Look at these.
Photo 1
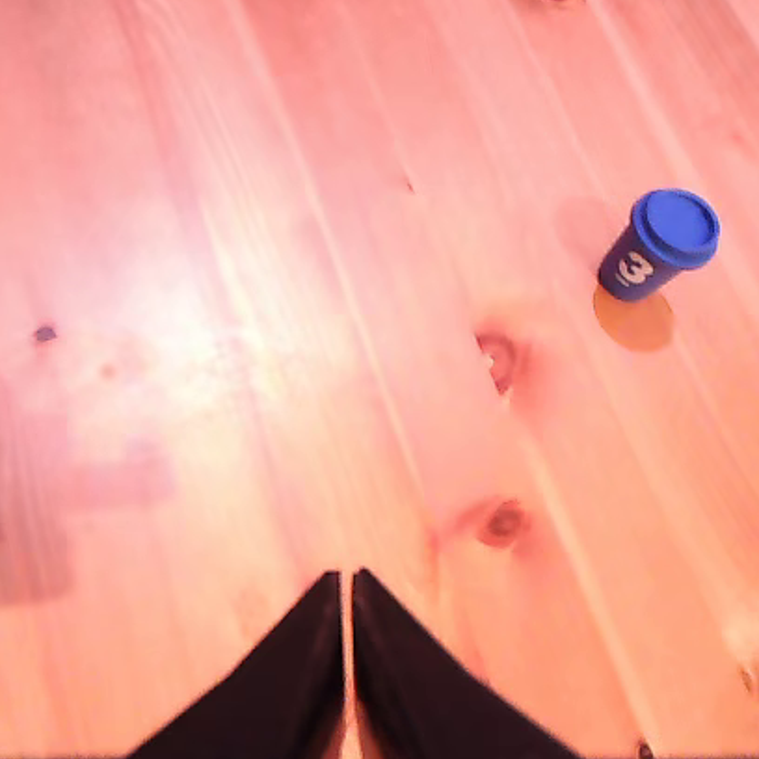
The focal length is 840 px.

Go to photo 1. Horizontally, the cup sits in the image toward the right.
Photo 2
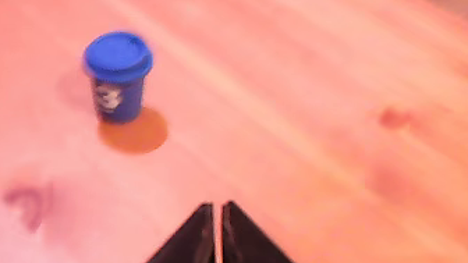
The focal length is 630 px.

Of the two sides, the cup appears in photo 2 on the left.
